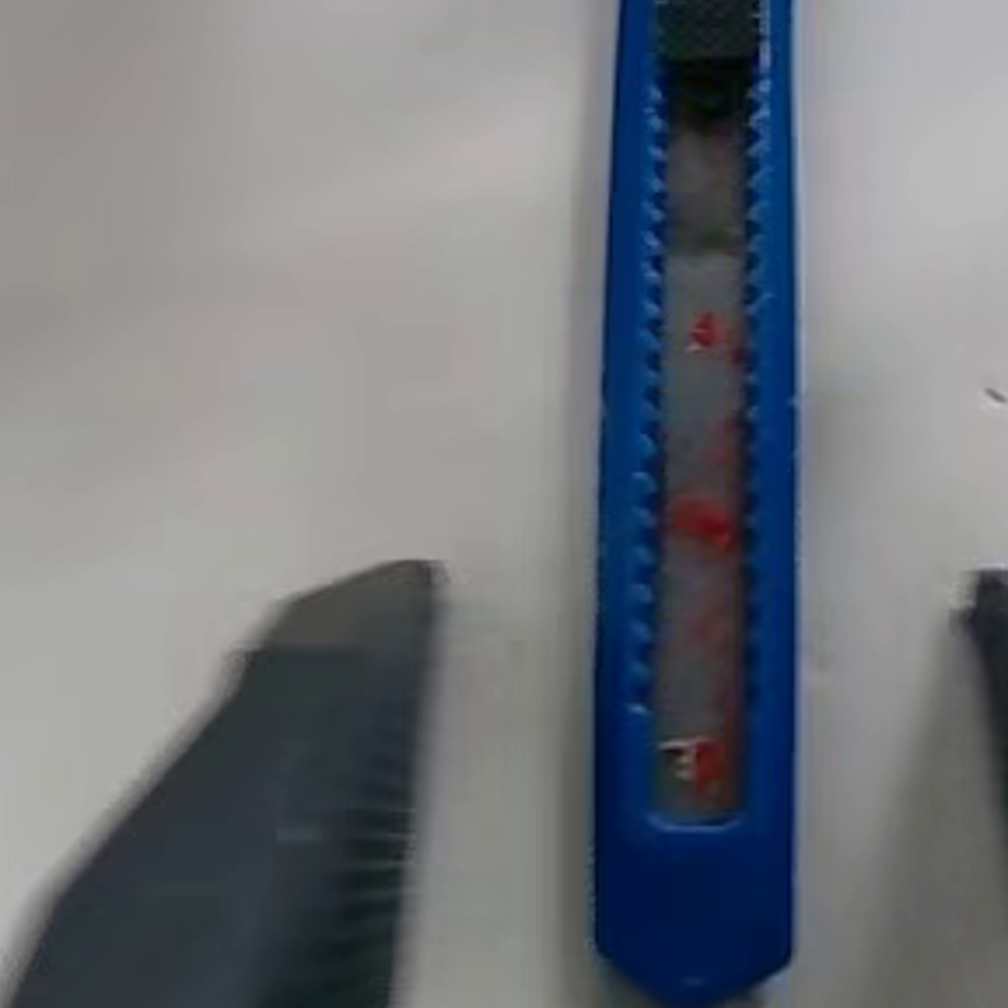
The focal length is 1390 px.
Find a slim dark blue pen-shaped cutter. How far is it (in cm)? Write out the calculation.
Location: (701, 281)
Edge pixels: (605, 350), (797, 352)
Span in pixels = √((797 − 605)² + (352 − 350)²) = 192 px
True span ≈ 1.5 cm
Depth = focal length × true span ÷ span in pixels = 1390 × 1.5 ÷ 192 = 10.9 cm
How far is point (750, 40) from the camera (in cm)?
11.1
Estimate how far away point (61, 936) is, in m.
0.066
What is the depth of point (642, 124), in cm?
11.0
